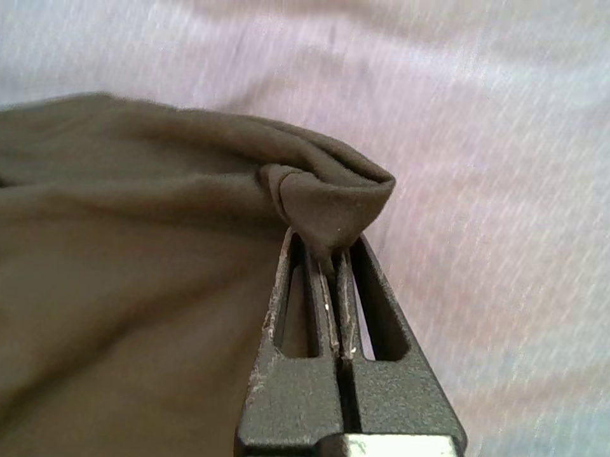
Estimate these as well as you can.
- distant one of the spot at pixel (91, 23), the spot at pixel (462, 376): spot at pixel (91, 23)
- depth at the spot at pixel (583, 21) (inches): 8.1
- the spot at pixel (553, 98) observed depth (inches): 8.1
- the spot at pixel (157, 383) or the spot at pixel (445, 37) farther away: spot at pixel (445, 37)
